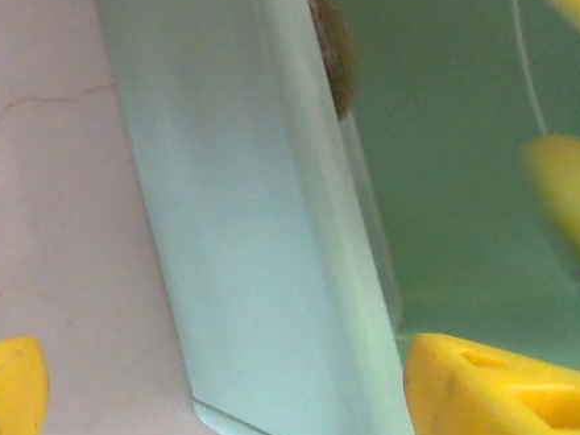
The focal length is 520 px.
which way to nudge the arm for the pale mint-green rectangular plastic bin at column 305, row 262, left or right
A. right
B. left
A
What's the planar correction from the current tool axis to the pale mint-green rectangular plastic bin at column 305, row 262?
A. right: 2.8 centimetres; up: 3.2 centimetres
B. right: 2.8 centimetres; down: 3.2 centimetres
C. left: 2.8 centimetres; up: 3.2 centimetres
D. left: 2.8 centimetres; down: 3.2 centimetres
B
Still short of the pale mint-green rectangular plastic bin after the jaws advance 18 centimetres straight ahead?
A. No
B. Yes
A
